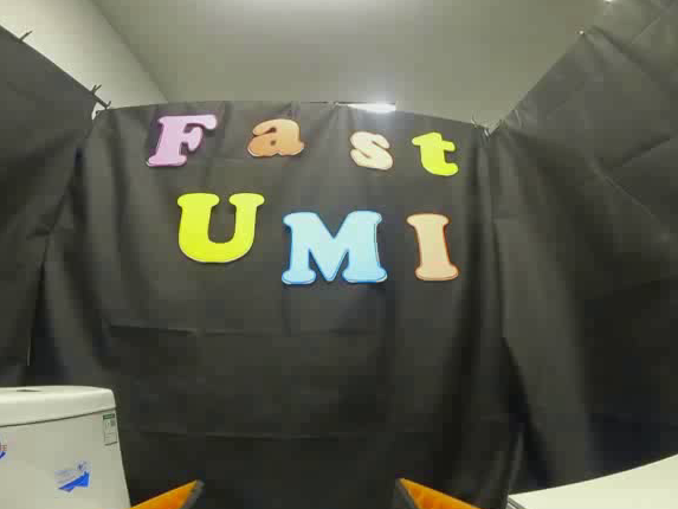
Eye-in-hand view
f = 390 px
[request] Say which is more distant from the camera: the tank at (23, 463) or the black cloth wall at (301, 380).
[reply] The black cloth wall.
[request] How distant is the black cloth wall at (301, 380) from the tank at (23, 463), in metres?
[reply] 0.91 m.
[request] Less than 0.68 m from the camera: is that where pixel (252, 418) is?
[reply] No.
